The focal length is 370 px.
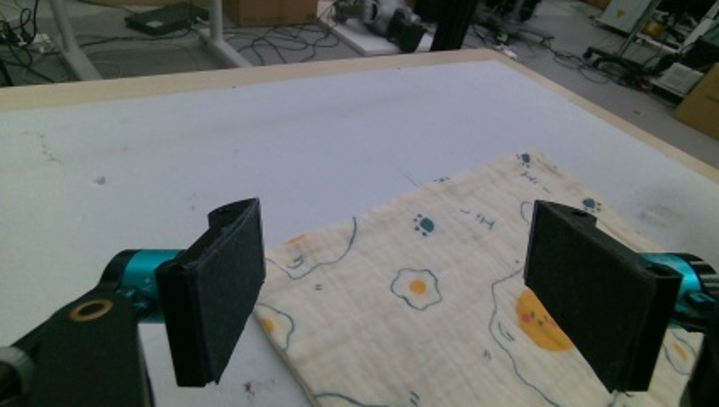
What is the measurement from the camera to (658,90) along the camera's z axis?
109.30 inches

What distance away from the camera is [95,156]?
23.2 centimetres

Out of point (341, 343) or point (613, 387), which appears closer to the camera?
point (613, 387)

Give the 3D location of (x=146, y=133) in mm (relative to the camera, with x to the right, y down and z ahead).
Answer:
(-151, -50, 260)

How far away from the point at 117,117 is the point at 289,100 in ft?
0.437

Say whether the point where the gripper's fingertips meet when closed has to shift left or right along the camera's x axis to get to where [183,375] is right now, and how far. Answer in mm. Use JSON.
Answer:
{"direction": "left", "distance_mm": 41}

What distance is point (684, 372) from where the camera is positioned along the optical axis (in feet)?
0.659

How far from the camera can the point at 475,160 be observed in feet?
1.051

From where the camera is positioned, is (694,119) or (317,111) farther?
(694,119)

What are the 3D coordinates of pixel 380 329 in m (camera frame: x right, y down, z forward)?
(0.010, 0.063, 0.184)

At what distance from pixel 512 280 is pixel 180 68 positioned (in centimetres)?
178.2

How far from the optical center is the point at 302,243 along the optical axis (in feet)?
0.705

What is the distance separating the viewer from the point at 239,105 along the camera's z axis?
308 millimetres

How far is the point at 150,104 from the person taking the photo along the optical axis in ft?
0.937

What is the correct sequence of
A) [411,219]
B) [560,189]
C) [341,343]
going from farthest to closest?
[560,189] > [411,219] > [341,343]

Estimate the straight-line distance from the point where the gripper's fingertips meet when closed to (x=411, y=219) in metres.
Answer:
0.137

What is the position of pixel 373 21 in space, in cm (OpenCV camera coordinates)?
(8.8, -113.4, 227.9)

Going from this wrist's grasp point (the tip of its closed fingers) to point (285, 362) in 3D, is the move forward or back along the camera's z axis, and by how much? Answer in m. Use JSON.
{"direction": "forward", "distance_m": 0.050}

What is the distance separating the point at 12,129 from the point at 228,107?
0.137m

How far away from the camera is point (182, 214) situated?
21.2cm

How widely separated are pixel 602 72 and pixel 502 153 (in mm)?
3322

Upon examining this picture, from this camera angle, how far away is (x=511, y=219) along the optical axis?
270 mm

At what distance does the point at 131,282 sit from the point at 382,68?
40.2 centimetres

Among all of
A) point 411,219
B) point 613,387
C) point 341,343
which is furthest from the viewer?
point 411,219

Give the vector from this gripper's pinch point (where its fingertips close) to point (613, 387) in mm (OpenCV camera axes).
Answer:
(37, 27, -46)

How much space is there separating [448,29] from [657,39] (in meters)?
3.233

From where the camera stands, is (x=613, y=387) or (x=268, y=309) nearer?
(x=613, y=387)
